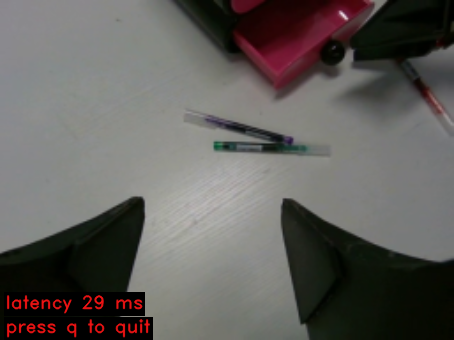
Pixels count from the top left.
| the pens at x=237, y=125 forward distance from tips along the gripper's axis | 7.3 in |
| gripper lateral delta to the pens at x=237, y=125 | 0.9 in to the right |
